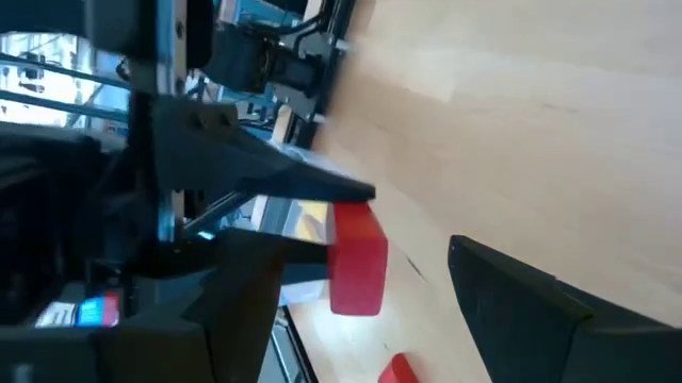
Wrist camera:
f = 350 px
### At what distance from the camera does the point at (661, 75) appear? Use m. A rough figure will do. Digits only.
0.17

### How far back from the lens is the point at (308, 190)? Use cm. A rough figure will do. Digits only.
12

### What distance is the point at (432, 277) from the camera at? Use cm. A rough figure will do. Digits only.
29

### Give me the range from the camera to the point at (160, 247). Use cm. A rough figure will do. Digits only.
13

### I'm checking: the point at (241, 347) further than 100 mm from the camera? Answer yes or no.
No

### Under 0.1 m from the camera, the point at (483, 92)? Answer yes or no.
No

